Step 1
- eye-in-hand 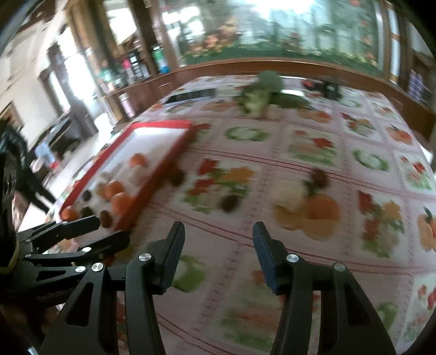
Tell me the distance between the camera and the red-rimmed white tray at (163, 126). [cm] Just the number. 35.0
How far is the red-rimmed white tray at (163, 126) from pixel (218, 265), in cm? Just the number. 31.0
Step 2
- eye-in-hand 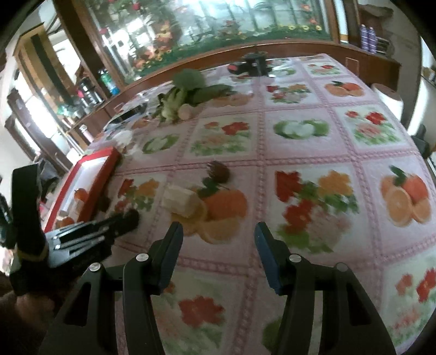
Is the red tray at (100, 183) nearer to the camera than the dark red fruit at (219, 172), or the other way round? dark red fruit
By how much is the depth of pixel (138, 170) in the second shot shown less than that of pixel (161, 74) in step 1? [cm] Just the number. 98.3
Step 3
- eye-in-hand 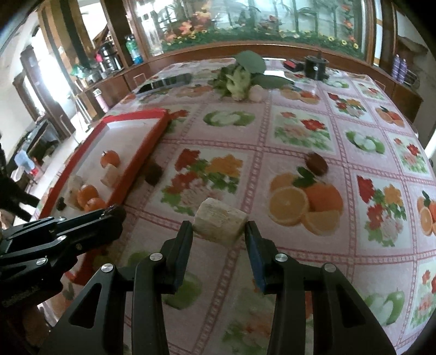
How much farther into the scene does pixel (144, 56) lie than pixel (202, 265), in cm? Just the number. 88.3
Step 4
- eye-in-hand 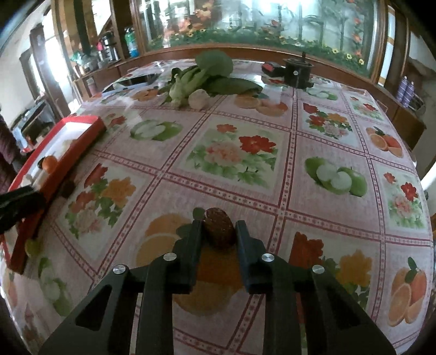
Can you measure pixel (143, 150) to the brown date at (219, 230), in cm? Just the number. 14.1
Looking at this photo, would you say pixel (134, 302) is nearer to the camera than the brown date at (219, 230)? yep
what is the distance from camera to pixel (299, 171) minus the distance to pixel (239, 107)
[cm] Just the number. -7.7
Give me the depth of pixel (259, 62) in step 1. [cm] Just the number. 93.5
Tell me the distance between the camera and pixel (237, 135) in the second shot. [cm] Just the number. 23.8
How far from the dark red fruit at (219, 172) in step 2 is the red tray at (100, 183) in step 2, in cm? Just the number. 22.8
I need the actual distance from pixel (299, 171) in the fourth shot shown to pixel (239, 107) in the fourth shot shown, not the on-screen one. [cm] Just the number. 13.9
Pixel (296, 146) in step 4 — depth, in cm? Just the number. 18.0
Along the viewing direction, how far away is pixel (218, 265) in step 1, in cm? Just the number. 16.0
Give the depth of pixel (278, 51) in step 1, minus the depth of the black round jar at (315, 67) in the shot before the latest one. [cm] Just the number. 57.1
